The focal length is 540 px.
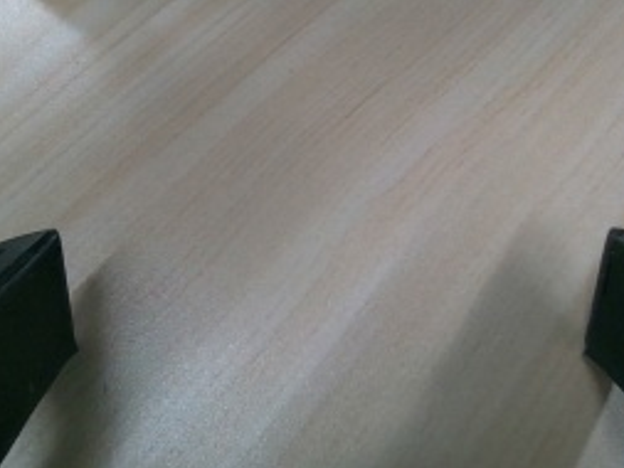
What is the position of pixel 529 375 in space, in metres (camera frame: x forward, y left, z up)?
(0.098, -0.038, -0.025)

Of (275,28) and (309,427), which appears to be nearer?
(309,427)

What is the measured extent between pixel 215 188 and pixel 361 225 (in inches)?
1.21

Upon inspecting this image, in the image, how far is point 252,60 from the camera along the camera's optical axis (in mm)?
124

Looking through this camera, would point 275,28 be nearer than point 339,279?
No

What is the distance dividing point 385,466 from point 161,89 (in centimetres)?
9.0

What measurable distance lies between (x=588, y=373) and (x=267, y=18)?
103 mm

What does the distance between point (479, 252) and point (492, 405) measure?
1.13 inches

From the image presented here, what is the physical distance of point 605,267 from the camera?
84mm

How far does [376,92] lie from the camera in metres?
0.122

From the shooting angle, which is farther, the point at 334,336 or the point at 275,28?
the point at 275,28

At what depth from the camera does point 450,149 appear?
11.7 cm

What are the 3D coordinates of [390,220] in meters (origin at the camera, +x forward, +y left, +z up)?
(0.109, -0.016, 0.003)

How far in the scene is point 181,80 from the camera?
12.1cm

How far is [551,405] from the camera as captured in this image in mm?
96

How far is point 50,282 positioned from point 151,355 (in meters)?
0.026

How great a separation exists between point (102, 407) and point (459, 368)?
0.063m

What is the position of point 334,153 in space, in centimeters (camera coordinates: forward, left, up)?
(11.5, -0.5, 1.7)

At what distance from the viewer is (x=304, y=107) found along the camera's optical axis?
120 millimetres

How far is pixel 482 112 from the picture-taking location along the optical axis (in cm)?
12.1

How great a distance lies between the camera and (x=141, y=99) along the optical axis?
0.387 feet
